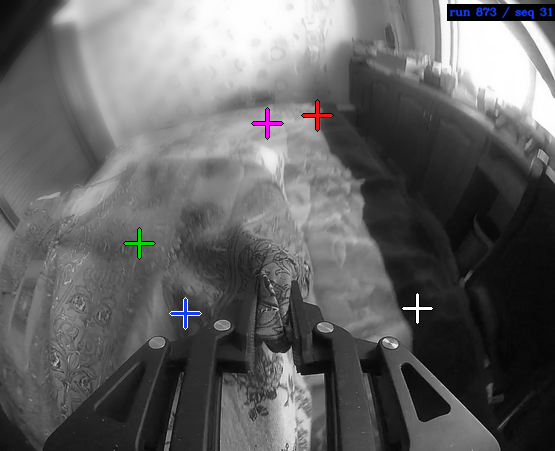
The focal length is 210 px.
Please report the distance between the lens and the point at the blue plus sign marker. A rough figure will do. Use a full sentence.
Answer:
Relative to the camera, the point at the blue plus sign marker sits at a depth of 13 centimeters.
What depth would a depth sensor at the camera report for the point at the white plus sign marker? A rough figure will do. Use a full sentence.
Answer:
In this image, the depth of the point at the white plus sign marker is roughly 34 centimeters.
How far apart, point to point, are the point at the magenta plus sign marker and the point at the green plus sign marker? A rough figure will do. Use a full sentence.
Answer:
The 3D distance between the point at the magenta plus sign marker and the point at the green plus sign marker comes to 101 centimeters.
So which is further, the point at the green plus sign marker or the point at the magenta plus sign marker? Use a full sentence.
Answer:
Between the point at the green plus sign marker and the point at the magenta plus sign marker, the one lying at greater depth is the point at the magenta plus sign marker.
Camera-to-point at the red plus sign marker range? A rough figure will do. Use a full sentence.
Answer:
The camera sees the point at the red plus sign marker at a depth of 103 centimeters.
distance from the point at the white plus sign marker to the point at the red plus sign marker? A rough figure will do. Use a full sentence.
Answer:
The vector from the point at the white plus sign marker to the point at the red plus sign marker has a length of 105 centimeters.
